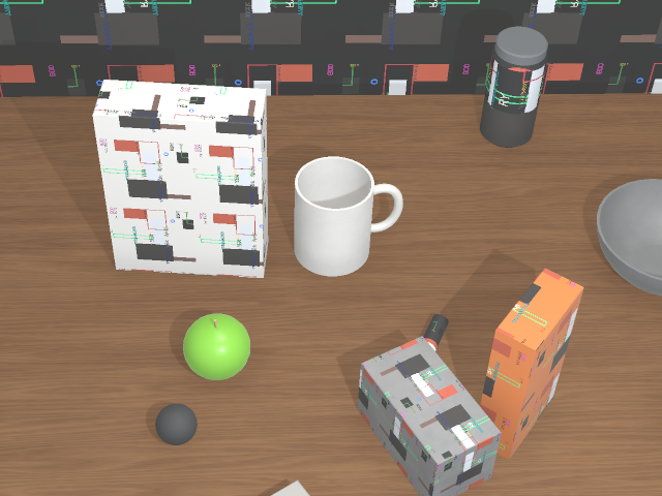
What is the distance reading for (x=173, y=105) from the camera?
1128mm

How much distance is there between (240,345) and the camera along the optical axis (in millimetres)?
1142

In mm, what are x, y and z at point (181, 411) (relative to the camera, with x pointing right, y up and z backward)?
(-141, -155, -1098)

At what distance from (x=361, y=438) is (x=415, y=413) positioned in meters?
0.09

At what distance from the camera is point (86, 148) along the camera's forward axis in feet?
4.63

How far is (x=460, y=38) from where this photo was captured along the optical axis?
1.65m

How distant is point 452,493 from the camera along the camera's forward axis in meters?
1.08

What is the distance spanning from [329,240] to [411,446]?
27.0cm

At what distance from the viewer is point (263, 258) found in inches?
49.17

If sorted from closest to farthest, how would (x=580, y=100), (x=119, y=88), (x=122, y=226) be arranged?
1. (x=119, y=88)
2. (x=122, y=226)
3. (x=580, y=100)

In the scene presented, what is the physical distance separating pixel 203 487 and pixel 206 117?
1.155ft

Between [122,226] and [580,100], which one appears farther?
[580,100]

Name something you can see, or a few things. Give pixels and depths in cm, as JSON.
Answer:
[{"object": "box", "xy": [427, 420], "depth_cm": 105.4}, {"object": "mug", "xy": [337, 229], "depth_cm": 122.5}, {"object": "jar", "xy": [513, 87], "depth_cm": 136.2}]

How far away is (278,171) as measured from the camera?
1.39 m

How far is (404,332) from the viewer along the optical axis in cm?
122.5

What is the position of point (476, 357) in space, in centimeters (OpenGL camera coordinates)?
(15.1, -11.4, -120.4)

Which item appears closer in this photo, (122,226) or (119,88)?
(119,88)

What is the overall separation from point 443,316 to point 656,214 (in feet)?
0.98
